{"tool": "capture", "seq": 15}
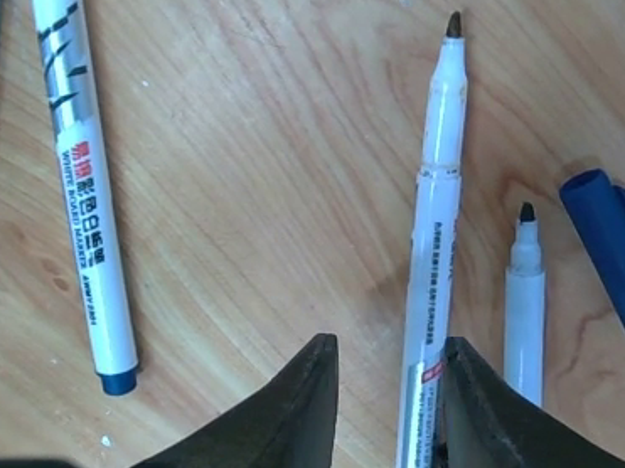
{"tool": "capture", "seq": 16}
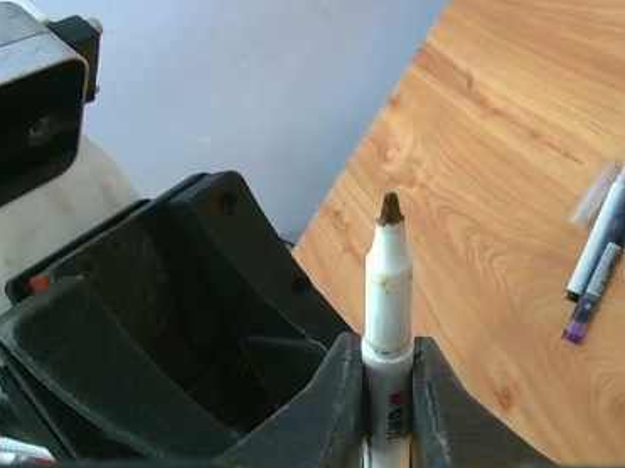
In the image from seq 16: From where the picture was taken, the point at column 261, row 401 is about 204 mm away.
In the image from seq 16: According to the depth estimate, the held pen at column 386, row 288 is 109 mm from the camera.
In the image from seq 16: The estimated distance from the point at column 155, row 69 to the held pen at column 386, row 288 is 578 mm.
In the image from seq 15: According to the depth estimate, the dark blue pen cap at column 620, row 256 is 137 mm from the camera.
